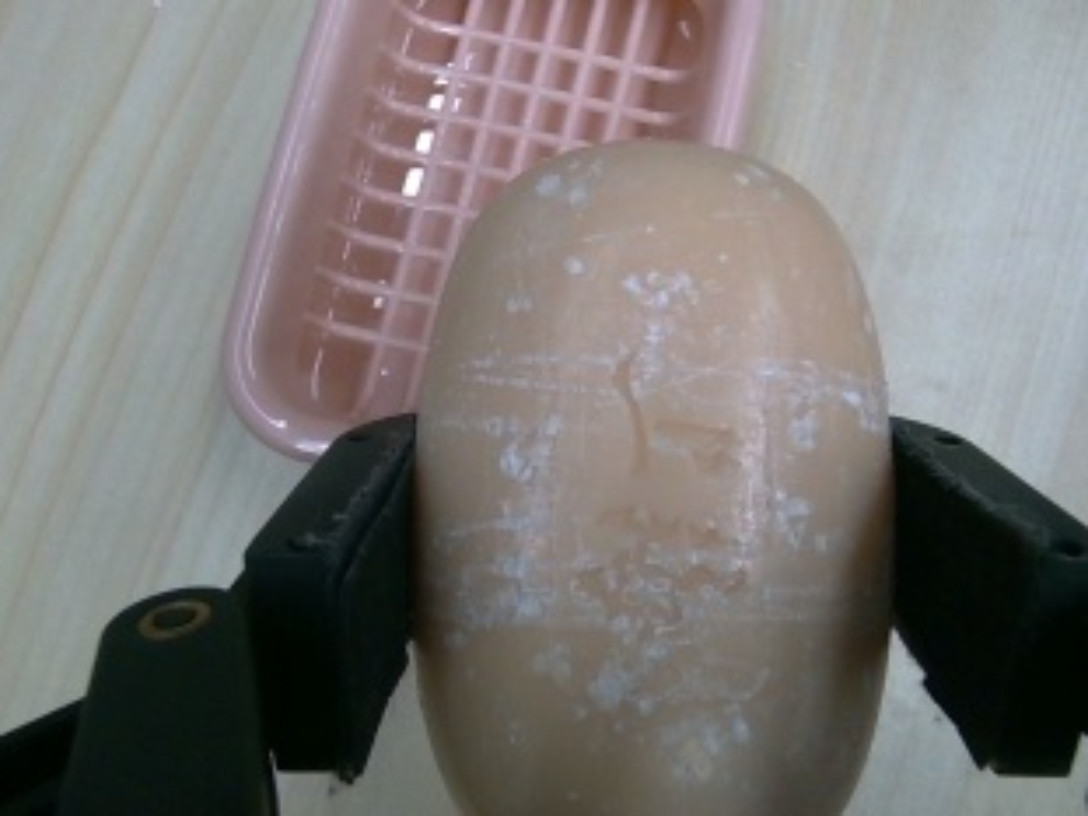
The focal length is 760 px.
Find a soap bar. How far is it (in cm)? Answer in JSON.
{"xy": [652, 488], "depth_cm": 7.4}
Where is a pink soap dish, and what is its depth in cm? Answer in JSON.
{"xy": [362, 225], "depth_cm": 15.9}
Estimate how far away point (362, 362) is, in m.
0.156
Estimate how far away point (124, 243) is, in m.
0.177
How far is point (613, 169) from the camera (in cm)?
8.5
